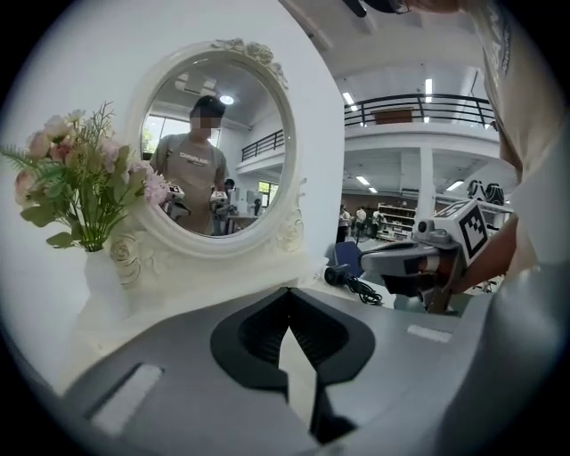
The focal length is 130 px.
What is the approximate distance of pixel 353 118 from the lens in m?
2.442

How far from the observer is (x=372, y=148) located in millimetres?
2160

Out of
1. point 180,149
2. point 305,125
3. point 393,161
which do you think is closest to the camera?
point 180,149

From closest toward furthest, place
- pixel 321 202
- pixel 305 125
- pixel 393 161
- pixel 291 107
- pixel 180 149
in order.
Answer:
pixel 180 149 < pixel 291 107 < pixel 305 125 < pixel 321 202 < pixel 393 161

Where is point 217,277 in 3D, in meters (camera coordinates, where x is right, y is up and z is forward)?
(-0.192, -0.144, 0.334)

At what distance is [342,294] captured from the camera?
0.442 m

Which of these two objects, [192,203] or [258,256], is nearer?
[192,203]

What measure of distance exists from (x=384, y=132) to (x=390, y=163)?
3.892 ft

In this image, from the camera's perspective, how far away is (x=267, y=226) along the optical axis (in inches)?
17.23

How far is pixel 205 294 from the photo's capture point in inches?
10.43

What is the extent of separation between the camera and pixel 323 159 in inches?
26.57

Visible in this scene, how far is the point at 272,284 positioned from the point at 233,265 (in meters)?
0.129

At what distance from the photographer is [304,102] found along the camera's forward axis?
45.4 centimetres

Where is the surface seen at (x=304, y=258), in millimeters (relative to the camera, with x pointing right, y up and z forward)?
(72, -141, 552)

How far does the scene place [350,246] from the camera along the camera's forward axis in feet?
3.345

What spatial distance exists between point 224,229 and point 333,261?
29.37 inches

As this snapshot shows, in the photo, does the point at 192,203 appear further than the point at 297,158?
No

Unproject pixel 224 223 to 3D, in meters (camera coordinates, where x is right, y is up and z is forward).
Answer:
(-0.178, 0.004, 0.364)

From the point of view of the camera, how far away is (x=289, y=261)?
0.517 metres

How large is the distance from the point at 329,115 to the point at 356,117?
2.758 m

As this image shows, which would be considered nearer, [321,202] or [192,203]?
[192,203]

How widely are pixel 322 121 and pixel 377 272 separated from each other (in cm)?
78.0

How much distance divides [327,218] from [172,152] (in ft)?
2.644
